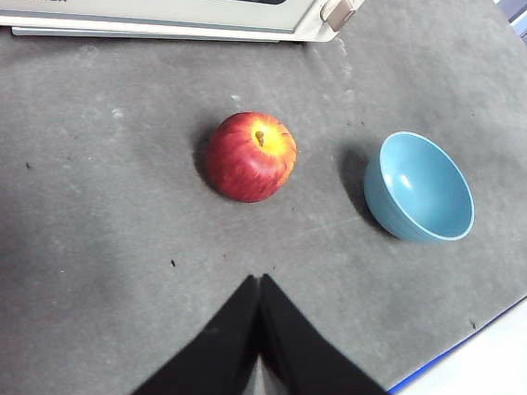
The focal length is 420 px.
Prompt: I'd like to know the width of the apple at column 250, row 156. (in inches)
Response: 3.1 in

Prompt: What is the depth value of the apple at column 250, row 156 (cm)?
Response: 32.7 cm

